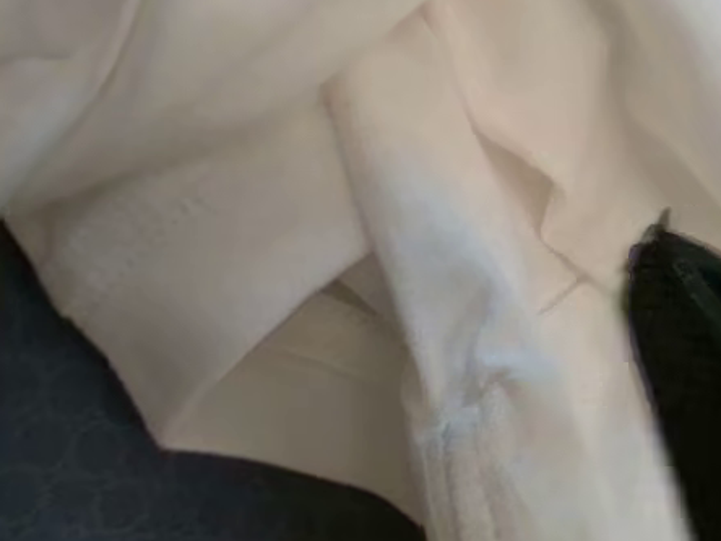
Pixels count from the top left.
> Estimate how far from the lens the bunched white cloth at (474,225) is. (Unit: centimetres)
14.6
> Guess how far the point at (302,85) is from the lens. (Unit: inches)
5.3
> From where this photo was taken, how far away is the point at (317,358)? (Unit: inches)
5.8
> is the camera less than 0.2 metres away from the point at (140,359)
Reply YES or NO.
YES
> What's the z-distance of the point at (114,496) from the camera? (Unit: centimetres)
14.9
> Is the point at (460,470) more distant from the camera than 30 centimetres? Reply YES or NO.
NO
